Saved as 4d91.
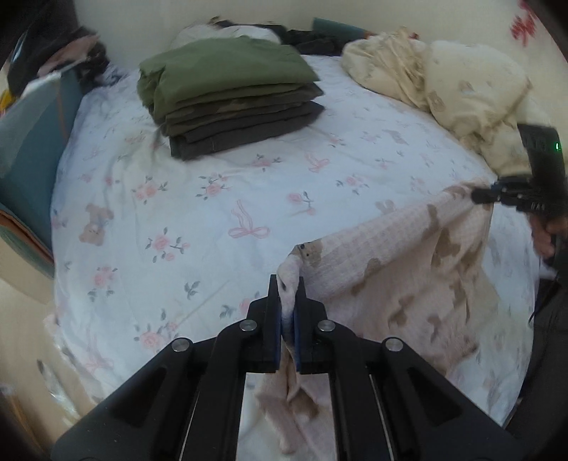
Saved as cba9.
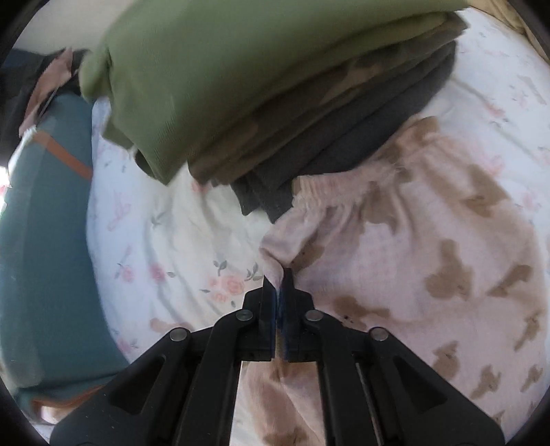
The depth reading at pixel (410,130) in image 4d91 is 47.7 cm.
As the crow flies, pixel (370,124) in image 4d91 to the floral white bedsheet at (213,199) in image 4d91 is 40.3 cm.
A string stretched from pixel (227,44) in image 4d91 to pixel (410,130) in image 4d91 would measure 48.8 cm.
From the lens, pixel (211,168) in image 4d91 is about 30.7 cm away.
